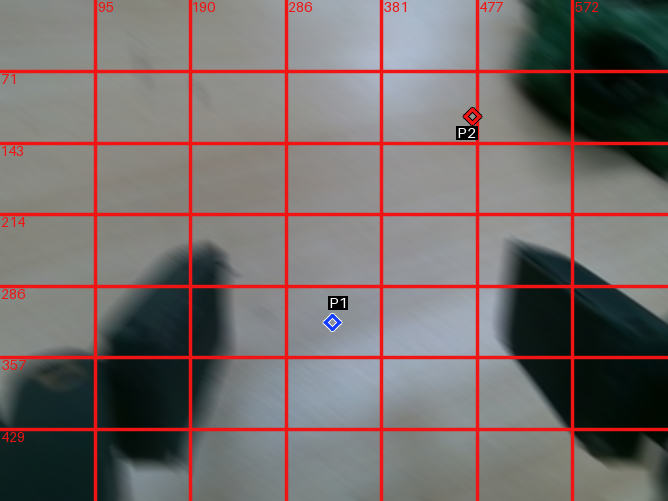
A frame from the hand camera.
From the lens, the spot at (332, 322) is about 14 cm away.
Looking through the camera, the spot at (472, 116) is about 20 cm away.
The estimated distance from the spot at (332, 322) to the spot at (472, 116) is 12 cm.
